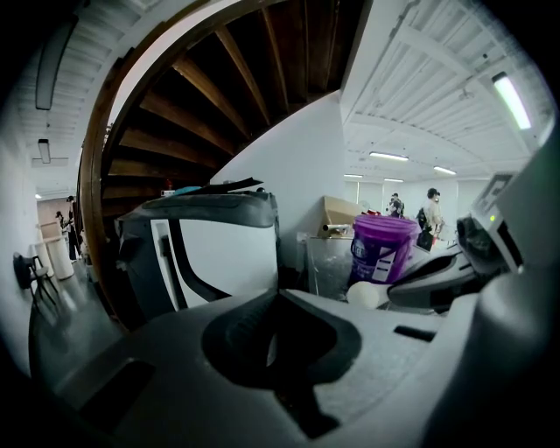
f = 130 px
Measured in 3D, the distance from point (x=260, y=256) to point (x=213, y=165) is 147.5 cm.
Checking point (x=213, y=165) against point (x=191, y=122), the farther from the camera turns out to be point (x=213, y=165).
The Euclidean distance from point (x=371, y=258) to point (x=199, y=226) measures 43.2 cm.
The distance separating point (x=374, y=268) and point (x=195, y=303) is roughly 51.3 cm.
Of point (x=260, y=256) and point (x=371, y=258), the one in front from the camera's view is point (x=371, y=258).
